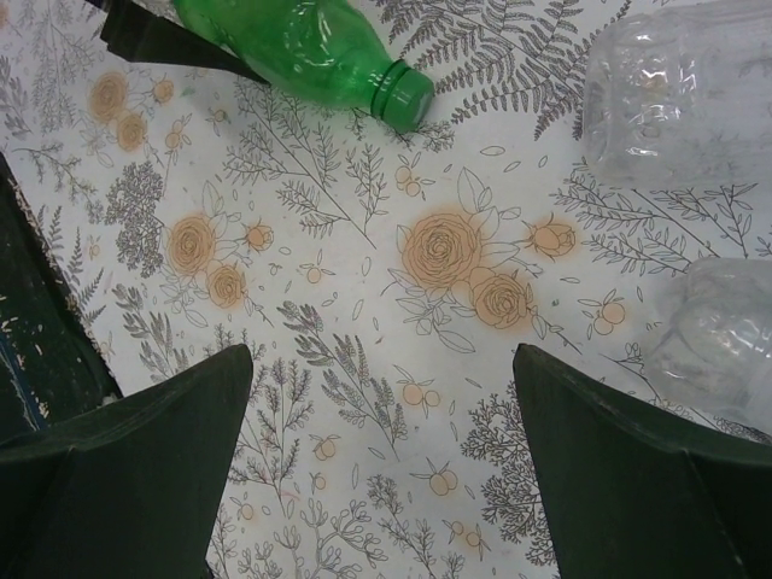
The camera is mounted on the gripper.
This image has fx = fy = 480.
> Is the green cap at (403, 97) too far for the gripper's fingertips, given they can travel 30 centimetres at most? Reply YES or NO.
NO.
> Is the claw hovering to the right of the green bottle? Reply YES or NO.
YES.
